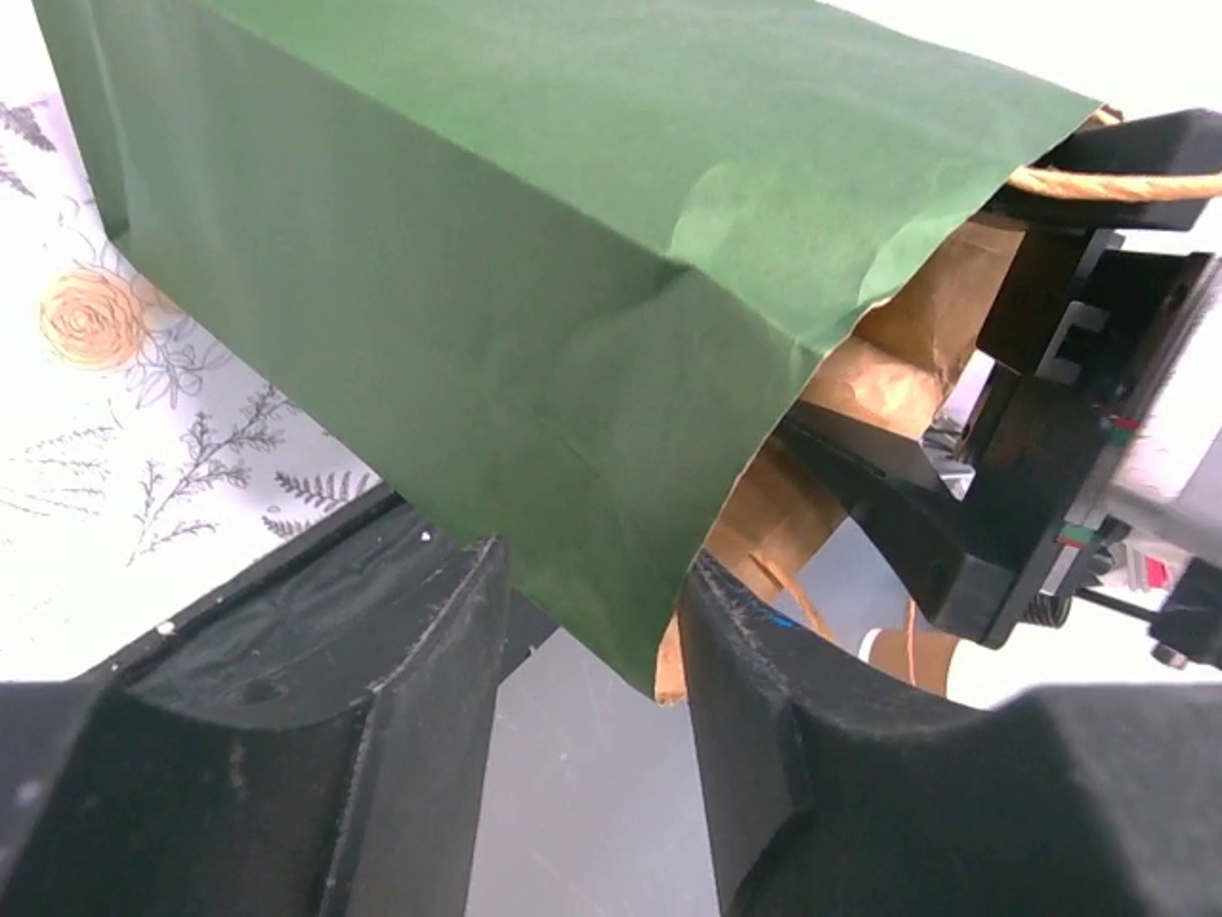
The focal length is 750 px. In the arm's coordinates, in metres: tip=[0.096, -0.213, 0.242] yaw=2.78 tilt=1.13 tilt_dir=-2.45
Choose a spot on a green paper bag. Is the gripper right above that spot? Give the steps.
Green paper bag: pixel (545, 247)
Going straight down, the gripper lands at: (589, 556)
Error right in the picture ≈ -0.020 m
Error up in the picture ≈ 0.056 m
Picture right, in the arm's axes = (cos(yaw), sin(yaw)) = (cos(2.78), sin(2.78)) = (-0.935, 0.354)
Picture up, in the arm's axes = (-sin(yaw), cos(yaw)) = (-0.354, -0.935)
Move = error right × picture right + error up × picture up = -0.020 × (-0.935, 0.354) + 0.056 × (-0.354, -0.935) = (-0.001, -0.059) m
Goal = tip + move = (0.096, -0.213) + (-0.001, -0.059) = (0.095, -0.272) m
Length of the move = √((-0.001)² + (-0.059)²) = 0.059 m
Lined up (within 0.02 m)? 0.059 ≥ 0.02, so no
